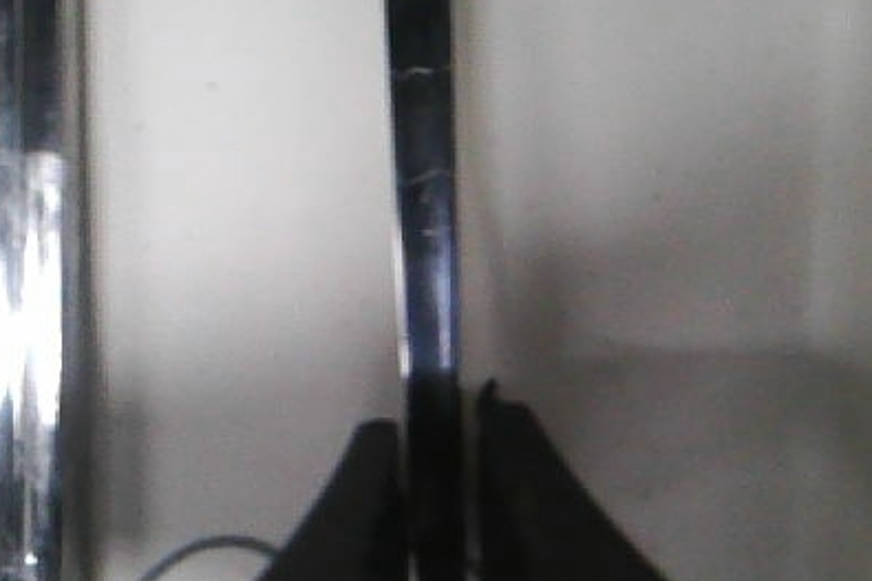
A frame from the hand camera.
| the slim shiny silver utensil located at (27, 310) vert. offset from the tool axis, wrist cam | 0.015 meters up |
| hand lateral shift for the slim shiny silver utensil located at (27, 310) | 0.049 meters to the left |
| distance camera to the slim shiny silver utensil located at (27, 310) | 0.125 meters |
